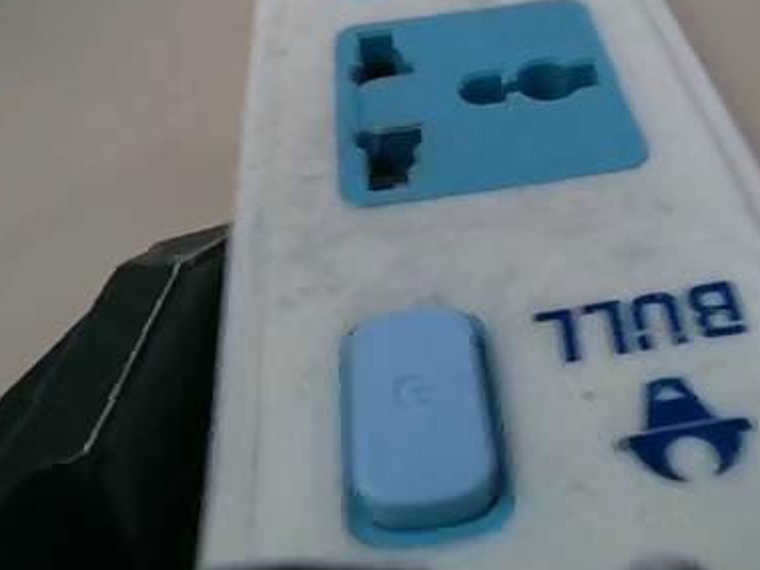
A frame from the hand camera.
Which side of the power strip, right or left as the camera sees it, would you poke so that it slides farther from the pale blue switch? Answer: Left
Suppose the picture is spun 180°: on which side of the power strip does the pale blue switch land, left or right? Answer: Right
